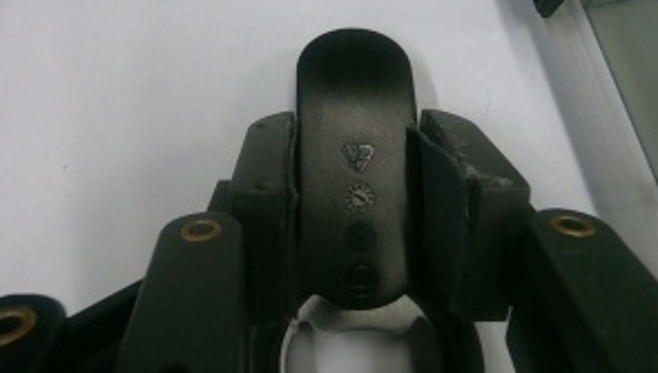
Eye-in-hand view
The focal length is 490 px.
Taking the spot at (99, 349) as the closer one, how much farther is the black bottle opener at (353, 74)?

3.2 centimetres

